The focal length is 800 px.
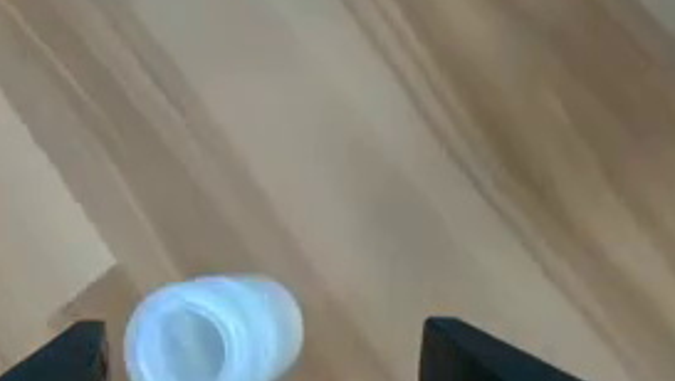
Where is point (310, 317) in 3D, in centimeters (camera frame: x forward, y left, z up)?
(24.1, 0.9, -3.8)

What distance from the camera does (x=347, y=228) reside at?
242 mm

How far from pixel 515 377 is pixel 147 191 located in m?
0.182

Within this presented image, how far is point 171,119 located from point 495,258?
106 millimetres

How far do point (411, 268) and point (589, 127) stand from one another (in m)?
0.062

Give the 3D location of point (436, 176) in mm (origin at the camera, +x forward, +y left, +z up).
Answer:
(239, -27, 4)

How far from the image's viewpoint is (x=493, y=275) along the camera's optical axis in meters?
0.235

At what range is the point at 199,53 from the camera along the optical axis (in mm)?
252

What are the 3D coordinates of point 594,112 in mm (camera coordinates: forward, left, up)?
(235, -69, 21)

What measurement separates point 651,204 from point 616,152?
0.016 metres

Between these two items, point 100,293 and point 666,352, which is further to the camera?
point 100,293

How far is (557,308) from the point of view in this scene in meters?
0.232

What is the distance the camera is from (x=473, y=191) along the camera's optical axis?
0.780 ft

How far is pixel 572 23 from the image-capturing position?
238 millimetres

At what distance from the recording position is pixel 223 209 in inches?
9.74

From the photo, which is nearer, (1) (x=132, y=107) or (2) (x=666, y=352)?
(2) (x=666, y=352)

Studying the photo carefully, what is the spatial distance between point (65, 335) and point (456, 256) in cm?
15.7

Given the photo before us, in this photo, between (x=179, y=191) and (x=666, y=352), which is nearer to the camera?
(x=666, y=352)

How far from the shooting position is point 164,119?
252 millimetres

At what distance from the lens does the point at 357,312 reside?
0.786ft

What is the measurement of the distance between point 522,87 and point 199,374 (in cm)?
12.2
